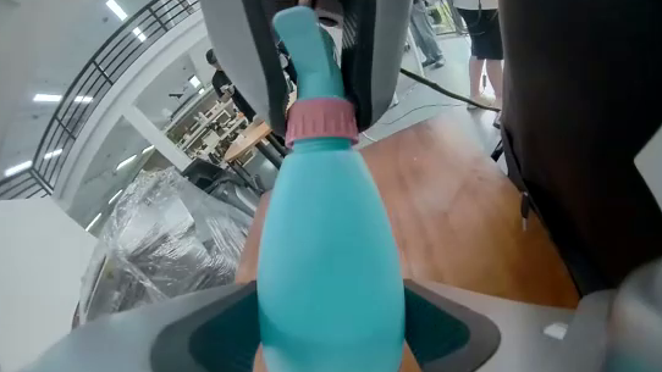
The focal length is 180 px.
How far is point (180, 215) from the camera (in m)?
0.451
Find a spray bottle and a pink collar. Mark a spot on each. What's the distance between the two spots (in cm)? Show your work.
Spray bottle: pixel (331, 276), depth ~ 5.7 cm
Pink collar: pixel (321, 121), depth ~ 6.5 cm
Offset across the image ~ 5.4 cm
Depth offset = 6.5 - 5.7 = 0.8 cm
Distance = sqrt(offset across the image**2 + depth offset**2) = sqrt(5.4**2 + 0.8**2) = 5.5 cm
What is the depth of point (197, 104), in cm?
307.3
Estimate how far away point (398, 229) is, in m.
0.275
